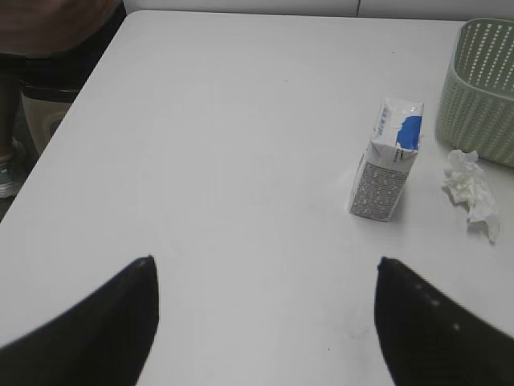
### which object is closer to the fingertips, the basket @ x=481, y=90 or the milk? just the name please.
the milk

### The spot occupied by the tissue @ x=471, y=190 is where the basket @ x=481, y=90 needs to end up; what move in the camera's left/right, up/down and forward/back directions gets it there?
left 0.0 cm, then down 9.7 cm, then forward 1.6 cm

